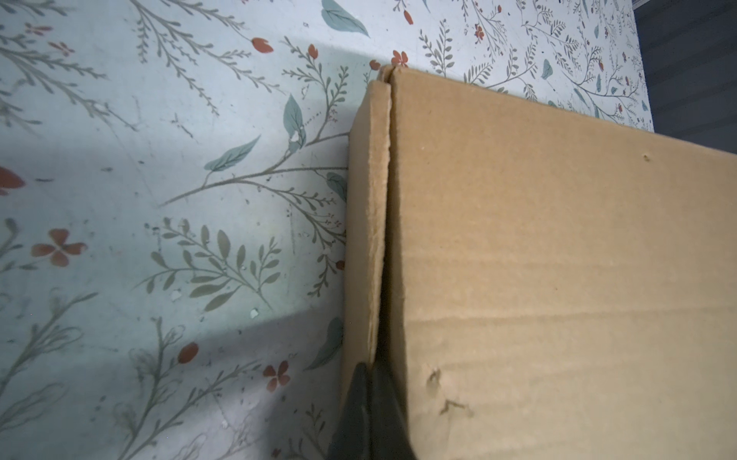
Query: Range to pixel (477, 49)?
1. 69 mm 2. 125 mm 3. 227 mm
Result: 3.
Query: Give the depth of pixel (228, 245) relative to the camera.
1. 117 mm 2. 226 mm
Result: 1.
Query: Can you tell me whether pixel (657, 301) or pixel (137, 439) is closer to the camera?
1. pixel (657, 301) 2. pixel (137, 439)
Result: 2.
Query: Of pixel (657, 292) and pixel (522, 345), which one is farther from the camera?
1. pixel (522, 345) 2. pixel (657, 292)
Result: 2.
